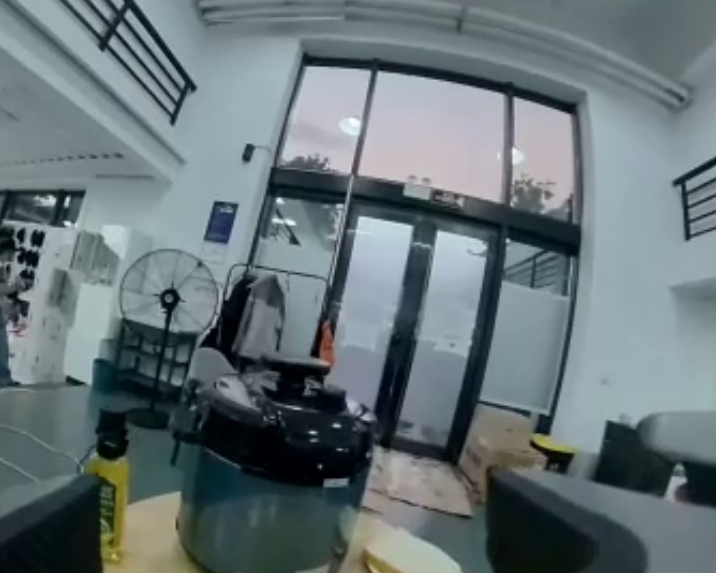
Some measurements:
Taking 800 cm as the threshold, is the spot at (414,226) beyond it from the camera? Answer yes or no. No.
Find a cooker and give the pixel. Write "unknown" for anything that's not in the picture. (266,490)
